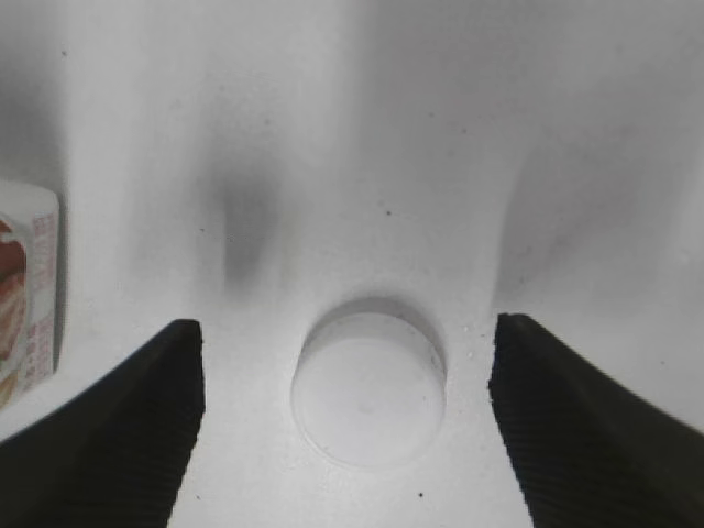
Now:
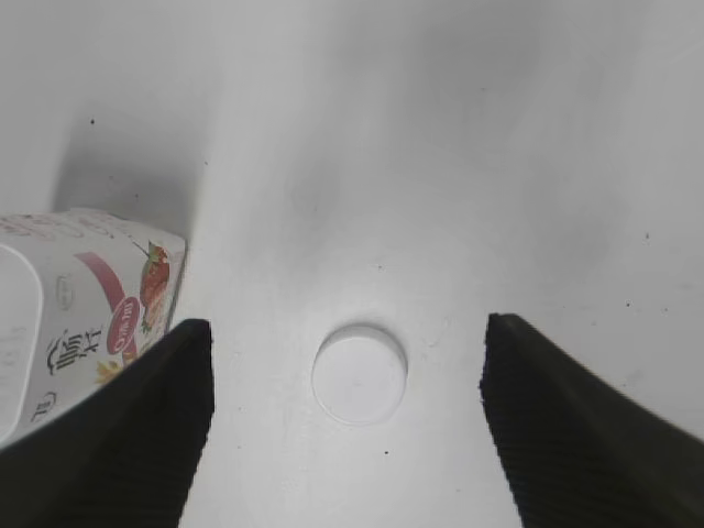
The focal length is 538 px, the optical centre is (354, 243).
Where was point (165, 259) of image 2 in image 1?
[8, 235]
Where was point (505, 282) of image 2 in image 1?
[615, 226]
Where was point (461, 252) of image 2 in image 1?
[533, 179]
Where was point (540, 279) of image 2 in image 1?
[680, 217]
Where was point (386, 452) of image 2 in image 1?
[421, 494]
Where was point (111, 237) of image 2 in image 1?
out of view
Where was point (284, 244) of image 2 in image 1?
[222, 190]
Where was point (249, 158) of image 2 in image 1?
[139, 40]
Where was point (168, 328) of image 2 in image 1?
[58, 338]
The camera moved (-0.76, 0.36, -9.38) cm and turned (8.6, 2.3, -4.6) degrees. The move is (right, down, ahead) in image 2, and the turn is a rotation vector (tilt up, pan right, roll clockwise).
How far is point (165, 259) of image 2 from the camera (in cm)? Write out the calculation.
Match in image 1: (8, 235)
Lens distortion: small
Without the rotation = (8, 235) rotated by (-8.6, -2.3, 4.6) degrees = (-27, 287)
Disparity in x = -27 − 165 = -192 px
Pixels from centre = -27 − 354 = -381 px
Depth = (focal length × move right − pixels from centre × move ahead) ÷ disparity = (538 × (-0.76) − (-381) × (-9.38)) ÷ (-192) = (-408.88 − 3573.78) ÷ (-192) = -3982.66 ÷ (-192) = 20.7 cm
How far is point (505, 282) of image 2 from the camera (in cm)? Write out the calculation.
Match in image 1: (615, 226)
Lens distortion: small
Without the rotation = (615, 226) rotated by (-8.6, -2.3, 4.6) degrees = (588, 327)
Disparity in x = 588 − 505 = 83 px
Pixels from centre = 588 − 354 = 234 px
Depth = (focal length × move right − pixels from centre × move ahead) ÷ disparity = (538 × (-0.76) − 234 × (-9.38)) ÷ 83 = (-408.88 − (-2194.92)) ÷ 83 = 1786.04 ÷ 83 = 21.5 cm
